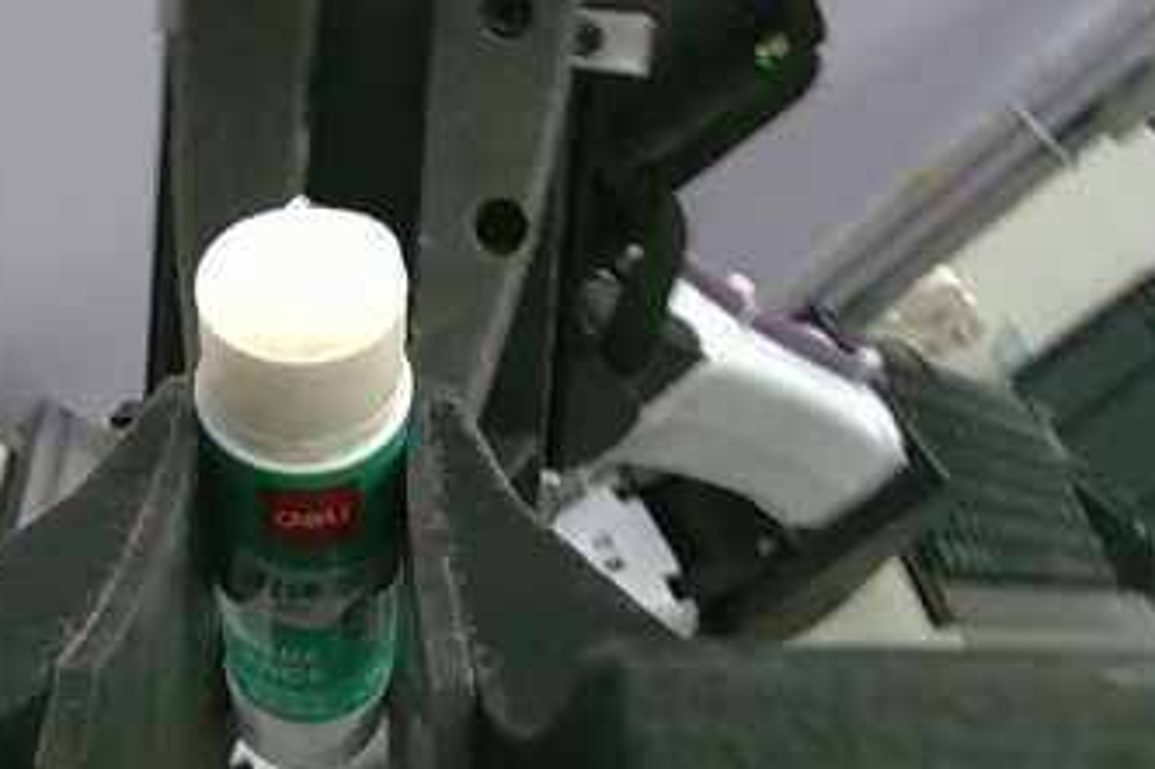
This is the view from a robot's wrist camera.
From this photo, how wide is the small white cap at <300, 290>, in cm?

1.7 cm

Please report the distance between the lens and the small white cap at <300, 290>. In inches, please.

I'd estimate 4.5 in.

